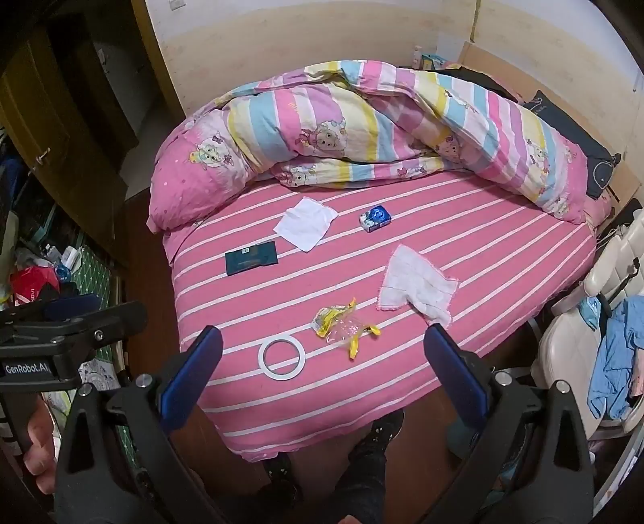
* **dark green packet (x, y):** 252,257
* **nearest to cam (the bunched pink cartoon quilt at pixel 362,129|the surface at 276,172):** the bunched pink cartoon quilt at pixel 362,129
